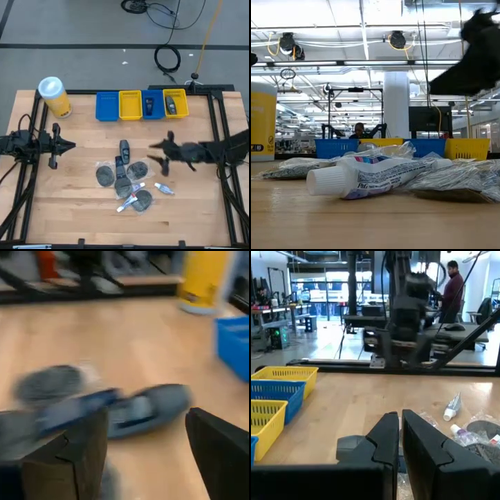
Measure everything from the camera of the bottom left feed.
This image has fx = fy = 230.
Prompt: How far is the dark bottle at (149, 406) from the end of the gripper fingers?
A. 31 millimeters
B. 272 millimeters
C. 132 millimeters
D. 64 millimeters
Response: C

